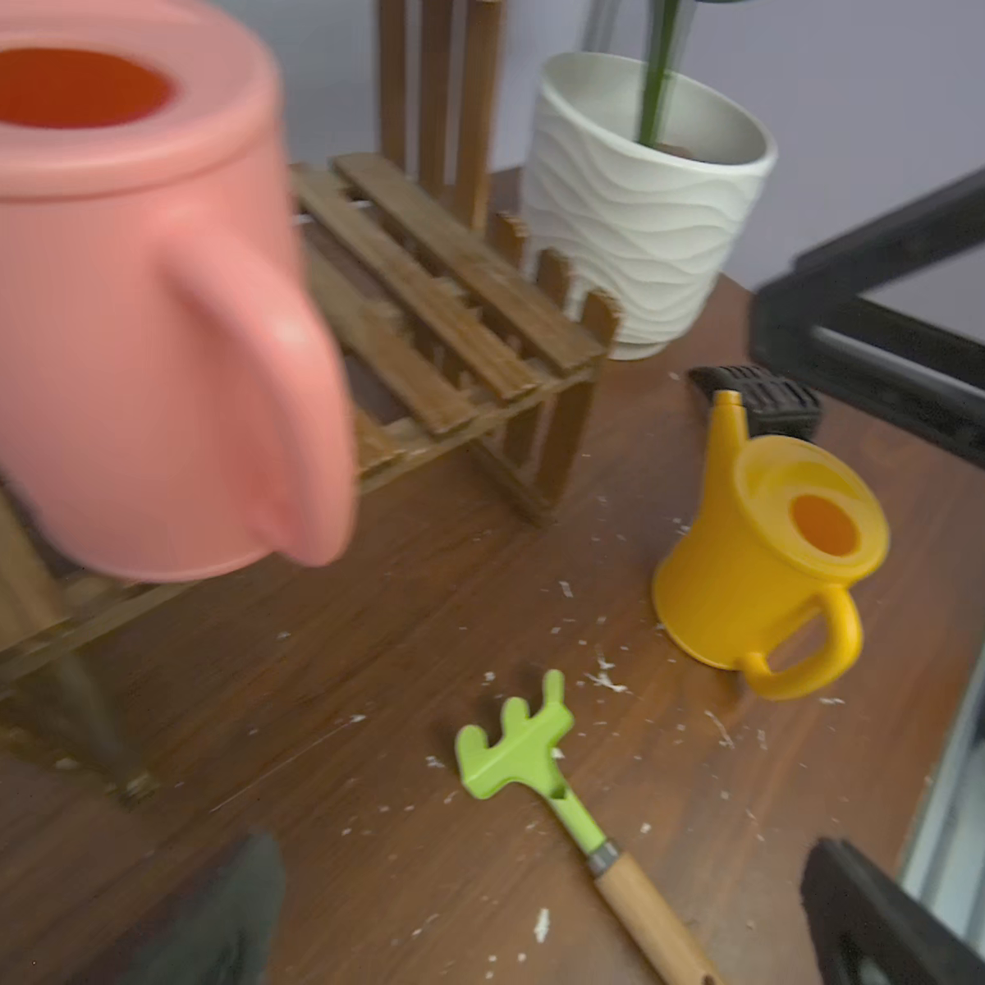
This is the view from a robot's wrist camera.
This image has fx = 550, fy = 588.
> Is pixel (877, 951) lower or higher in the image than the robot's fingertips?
Pixel (877, 951) is lower in the image.
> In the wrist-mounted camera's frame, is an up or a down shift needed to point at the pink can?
That's a move up.
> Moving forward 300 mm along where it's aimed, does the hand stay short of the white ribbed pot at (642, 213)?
yes
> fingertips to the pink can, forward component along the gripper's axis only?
42 mm in the pointing direction.
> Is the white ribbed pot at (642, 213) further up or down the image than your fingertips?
The white ribbed pot at (642, 213) is further up in the image.
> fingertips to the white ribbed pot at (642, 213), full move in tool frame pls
Move the gripper 86 mm to the right, 88 mm up and 431 mm forward.
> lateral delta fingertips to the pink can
83 mm to the left.
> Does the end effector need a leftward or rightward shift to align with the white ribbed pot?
Confirmed: right.
